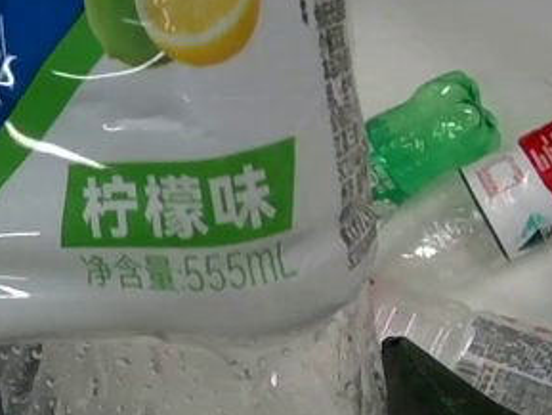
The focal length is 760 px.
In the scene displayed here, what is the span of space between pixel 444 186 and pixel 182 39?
407 mm

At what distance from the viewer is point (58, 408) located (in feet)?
0.322

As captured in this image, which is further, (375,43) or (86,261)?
(375,43)

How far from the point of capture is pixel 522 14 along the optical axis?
21.96 inches

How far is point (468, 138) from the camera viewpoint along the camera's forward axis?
0.479 metres

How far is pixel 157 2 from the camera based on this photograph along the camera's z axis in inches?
2.81

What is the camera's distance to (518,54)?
21.29 inches

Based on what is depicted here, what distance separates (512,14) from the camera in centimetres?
56.2

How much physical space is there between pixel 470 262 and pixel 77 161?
400 mm

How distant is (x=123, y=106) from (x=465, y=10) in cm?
55.3

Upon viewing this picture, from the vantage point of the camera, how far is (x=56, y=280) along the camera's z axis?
0.079 meters

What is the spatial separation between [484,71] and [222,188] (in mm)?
506

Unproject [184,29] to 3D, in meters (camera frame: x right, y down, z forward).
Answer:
(-0.009, -0.017, 0.072)

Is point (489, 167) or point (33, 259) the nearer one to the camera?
point (33, 259)

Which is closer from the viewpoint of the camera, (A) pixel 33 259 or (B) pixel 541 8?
(A) pixel 33 259

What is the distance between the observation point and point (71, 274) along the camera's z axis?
0.259ft

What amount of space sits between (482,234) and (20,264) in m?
0.382

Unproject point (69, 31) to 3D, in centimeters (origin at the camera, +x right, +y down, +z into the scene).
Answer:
(-2.0, -1.7, 7.2)

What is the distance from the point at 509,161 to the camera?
0.433 m

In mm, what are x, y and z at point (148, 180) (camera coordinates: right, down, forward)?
(-13, -3, 74)

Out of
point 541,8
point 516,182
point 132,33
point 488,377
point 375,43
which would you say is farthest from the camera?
point 375,43

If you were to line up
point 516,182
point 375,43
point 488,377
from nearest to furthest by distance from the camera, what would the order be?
point 488,377, point 516,182, point 375,43

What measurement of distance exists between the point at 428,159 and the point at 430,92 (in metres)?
0.042
